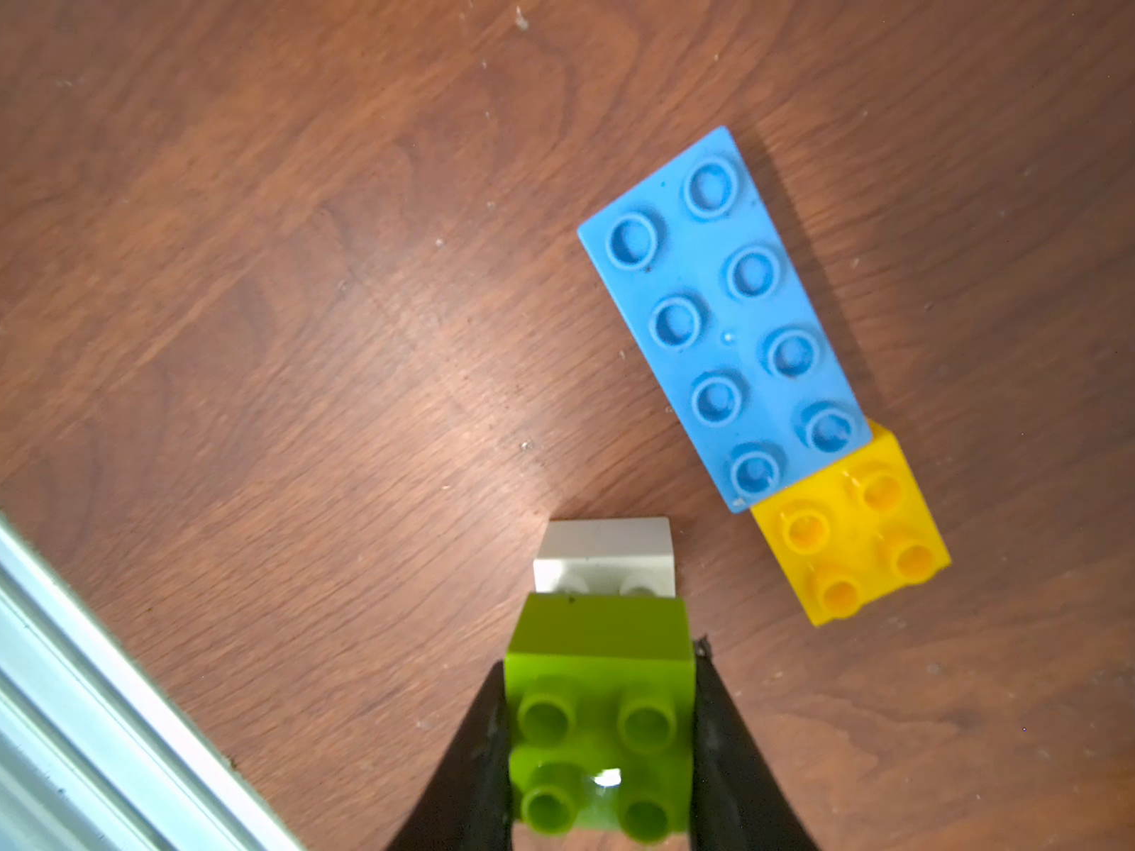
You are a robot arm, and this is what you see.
Q: Is it the square yellow brick seen at 852,542 or the aluminium rail seen at 59,701 that's farther from the camera?
A. the aluminium rail
B. the square yellow brick
A: A
Q: In the actual world, the lime green lego brick seen at 601,715 is how far from the white brick seen at 603,552?
A. 0.03 m
B. 0.02 m
C. 0.01 m
D. 0.06 m
A: A
Q: In the real world, how wide is the square yellow brick seen at 852,542?
A. 0.03 m
B. 0.01 m
A: A
Q: How far is the aluminium rail seen at 59,701 to the long blue brick seen at 723,318?
A. 0.42 m
B. 0.23 m
A: B
